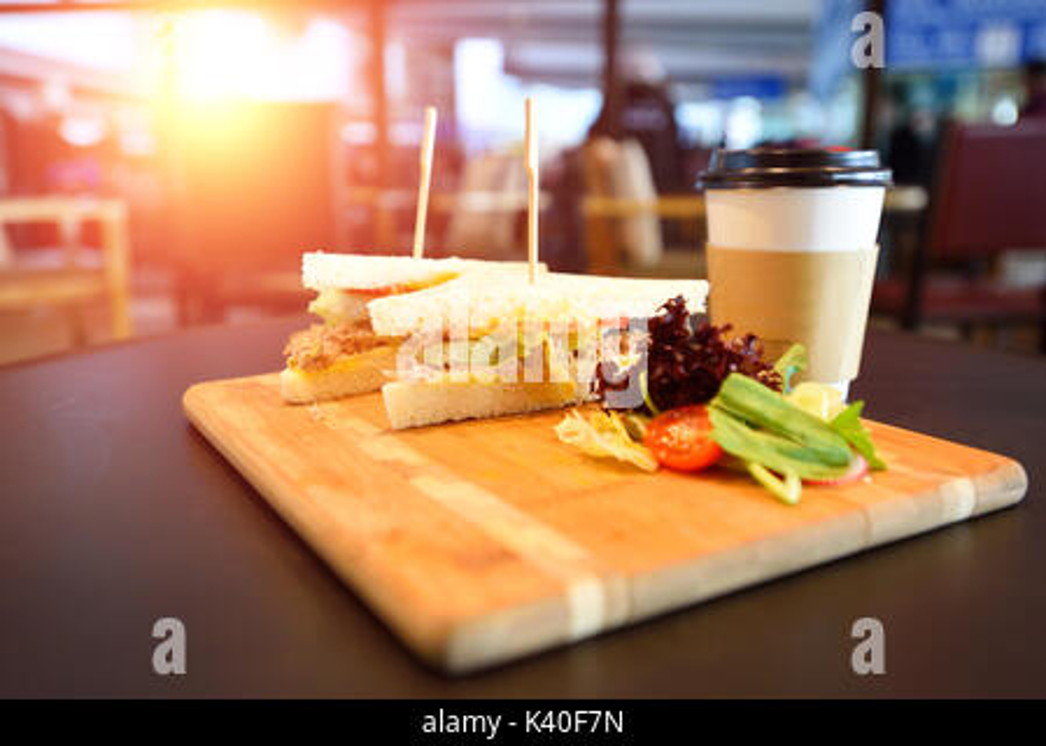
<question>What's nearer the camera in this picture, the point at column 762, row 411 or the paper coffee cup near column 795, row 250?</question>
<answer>The point at column 762, row 411.</answer>
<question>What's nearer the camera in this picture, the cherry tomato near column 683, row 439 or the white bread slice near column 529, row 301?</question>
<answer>The cherry tomato.</answer>
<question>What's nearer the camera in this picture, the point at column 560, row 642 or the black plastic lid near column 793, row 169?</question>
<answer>The point at column 560, row 642.</answer>
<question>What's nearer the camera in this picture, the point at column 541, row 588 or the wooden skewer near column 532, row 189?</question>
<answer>The point at column 541, row 588.</answer>
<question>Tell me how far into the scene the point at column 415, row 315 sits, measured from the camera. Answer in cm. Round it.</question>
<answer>About 56 centimeters.</answer>
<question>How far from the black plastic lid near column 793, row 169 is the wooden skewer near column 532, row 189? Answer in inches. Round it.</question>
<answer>About 4 inches.</answer>
